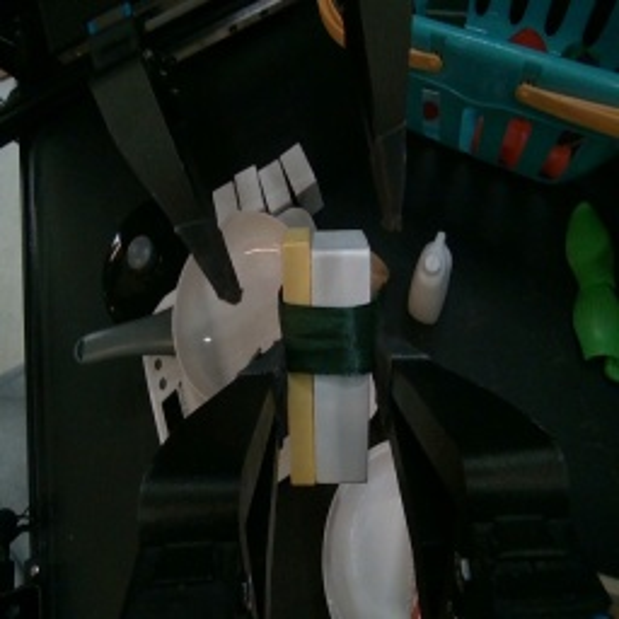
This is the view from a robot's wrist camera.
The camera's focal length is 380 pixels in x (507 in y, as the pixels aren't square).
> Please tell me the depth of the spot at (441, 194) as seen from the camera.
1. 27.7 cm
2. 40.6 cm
2
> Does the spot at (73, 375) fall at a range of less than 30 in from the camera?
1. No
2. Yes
2
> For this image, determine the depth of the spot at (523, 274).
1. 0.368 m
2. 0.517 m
1
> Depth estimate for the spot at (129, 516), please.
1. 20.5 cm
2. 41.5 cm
2
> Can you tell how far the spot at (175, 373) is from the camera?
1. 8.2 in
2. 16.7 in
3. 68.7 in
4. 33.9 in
2
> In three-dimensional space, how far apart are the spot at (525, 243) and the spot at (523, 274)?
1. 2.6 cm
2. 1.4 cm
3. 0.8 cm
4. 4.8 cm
1
